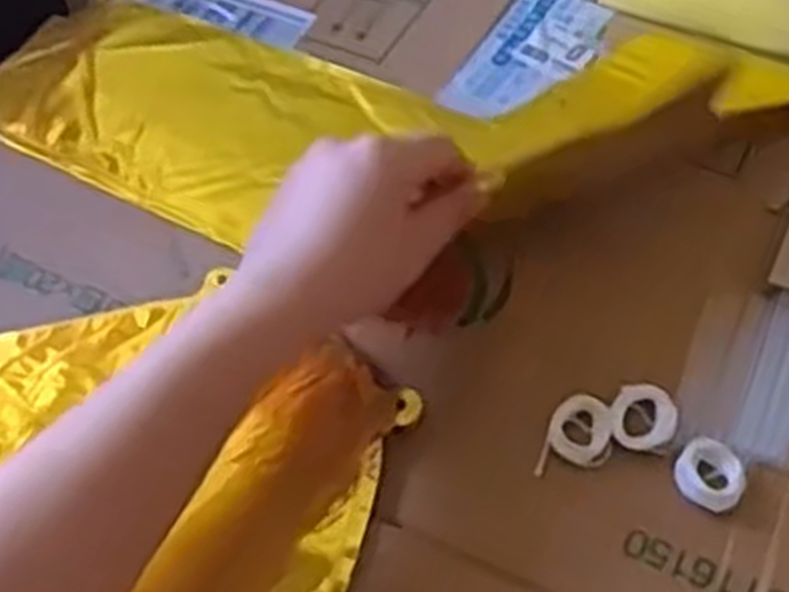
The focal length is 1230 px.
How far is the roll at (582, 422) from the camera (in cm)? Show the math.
Endpoints: (580, 393), (580, 467)
Real size ≈ 2.9 cm
Size in the image = 467 - 393 = 74 px
Distance from the camera = focal length × real size / size in the image = 1230 × 2.9 / 74 = 48.2 cm
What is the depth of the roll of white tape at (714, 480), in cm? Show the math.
Endpoints: (677, 456), (743, 494)
Real size ≈ 2.9 cm
Size in the image = √((743 - 677)² + (494 - 456)²) = 76 px
Distance from the camera = focal length × real size / size in the image = 1230 × 2.9 / 76 = 46.9 cm
